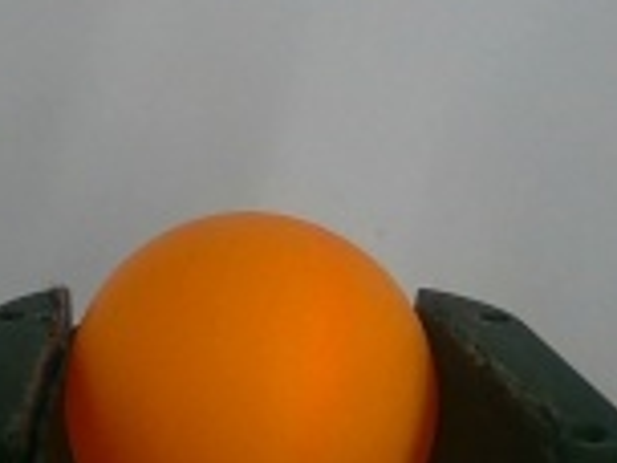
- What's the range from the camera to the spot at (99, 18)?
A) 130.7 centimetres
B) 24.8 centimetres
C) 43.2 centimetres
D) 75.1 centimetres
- B
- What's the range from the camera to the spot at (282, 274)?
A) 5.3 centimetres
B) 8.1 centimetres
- B
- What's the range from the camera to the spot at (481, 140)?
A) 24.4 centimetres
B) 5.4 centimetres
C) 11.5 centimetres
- A
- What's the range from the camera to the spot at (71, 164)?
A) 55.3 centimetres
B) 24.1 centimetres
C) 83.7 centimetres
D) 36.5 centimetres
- B
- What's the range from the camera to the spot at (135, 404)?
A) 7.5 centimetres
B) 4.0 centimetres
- A
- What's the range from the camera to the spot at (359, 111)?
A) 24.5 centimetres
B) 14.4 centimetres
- A
